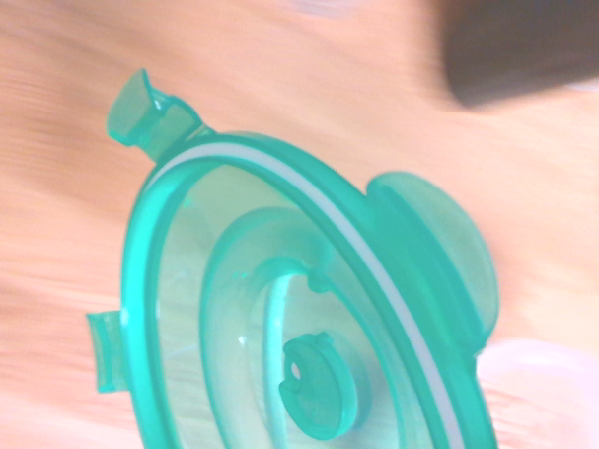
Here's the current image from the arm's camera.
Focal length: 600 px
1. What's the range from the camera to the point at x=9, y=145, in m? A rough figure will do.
0.32
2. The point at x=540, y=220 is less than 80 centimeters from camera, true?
Yes
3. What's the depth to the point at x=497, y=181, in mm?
434
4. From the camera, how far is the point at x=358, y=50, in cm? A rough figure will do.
39
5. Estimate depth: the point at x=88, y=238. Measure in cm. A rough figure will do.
34
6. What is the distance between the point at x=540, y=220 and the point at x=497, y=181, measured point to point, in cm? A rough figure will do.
5
